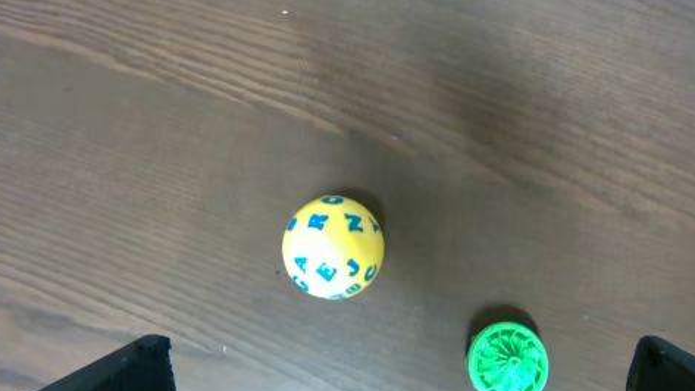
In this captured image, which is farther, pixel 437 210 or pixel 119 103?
pixel 119 103

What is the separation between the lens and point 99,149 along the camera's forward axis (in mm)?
387

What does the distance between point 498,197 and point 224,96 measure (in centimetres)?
23.2

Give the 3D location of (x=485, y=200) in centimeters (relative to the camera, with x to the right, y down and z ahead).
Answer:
(10.5, 0.4, 35.5)

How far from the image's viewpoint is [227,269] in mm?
353

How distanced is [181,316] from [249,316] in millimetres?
47

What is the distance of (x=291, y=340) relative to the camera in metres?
0.335

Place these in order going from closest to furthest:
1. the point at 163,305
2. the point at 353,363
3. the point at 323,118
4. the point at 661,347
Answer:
the point at 661,347 → the point at 353,363 → the point at 163,305 → the point at 323,118

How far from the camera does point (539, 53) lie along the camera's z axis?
1.274 ft

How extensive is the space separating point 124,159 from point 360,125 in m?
0.184

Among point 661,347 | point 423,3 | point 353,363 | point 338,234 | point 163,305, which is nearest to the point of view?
point 661,347

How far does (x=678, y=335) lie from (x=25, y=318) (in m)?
0.459

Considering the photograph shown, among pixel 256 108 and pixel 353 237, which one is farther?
pixel 256 108

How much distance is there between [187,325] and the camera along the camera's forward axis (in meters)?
0.343

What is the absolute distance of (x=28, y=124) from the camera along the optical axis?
39.8 centimetres

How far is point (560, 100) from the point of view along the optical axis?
37.4 centimetres

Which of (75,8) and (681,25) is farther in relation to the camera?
(75,8)

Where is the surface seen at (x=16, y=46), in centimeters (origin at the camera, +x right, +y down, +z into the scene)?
(-27.3, -12.4, 42.0)

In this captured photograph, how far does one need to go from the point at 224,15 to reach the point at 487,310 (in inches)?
12.73

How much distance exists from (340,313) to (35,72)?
0.317 metres

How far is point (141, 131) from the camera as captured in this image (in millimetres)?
390

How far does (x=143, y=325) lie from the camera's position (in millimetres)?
345

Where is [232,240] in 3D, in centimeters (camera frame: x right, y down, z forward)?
(-8.3, 3.3, 35.9)
